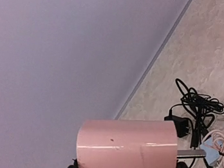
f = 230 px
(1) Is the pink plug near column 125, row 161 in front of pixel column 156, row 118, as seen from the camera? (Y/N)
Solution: Y
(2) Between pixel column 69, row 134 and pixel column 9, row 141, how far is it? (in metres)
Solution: 0.185 metres
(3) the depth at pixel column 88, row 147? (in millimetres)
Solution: 92 millimetres
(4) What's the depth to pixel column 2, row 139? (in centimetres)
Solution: 60.7 centimetres
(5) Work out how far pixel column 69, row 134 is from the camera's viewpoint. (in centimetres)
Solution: 68.1 centimetres
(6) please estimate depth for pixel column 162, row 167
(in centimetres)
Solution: 8.9 centimetres
